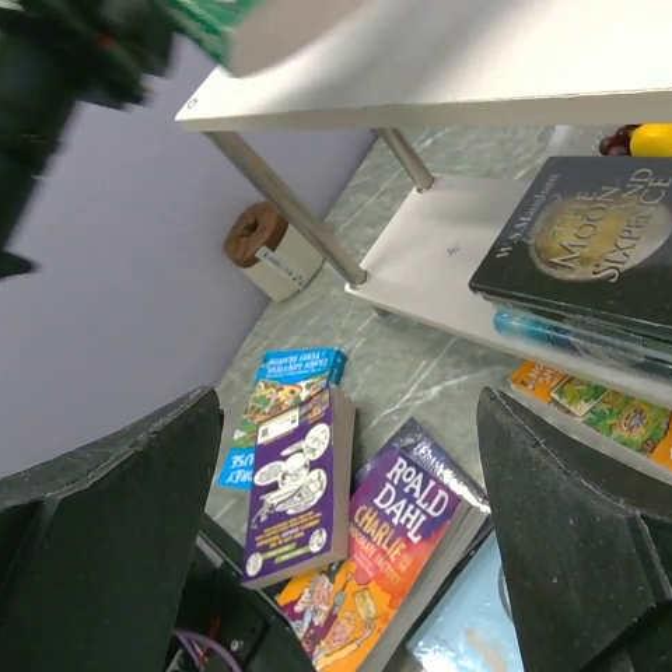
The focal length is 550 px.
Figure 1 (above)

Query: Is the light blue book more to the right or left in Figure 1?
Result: right
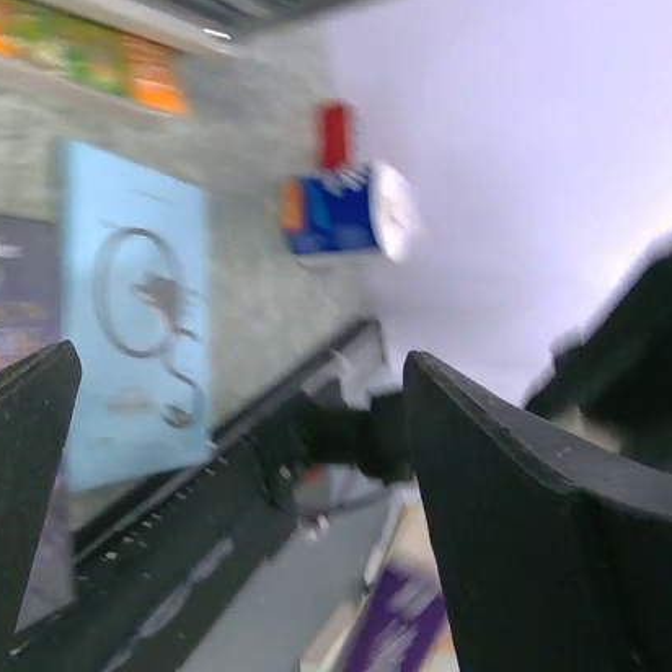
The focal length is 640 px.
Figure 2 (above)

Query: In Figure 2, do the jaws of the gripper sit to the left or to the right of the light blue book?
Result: right
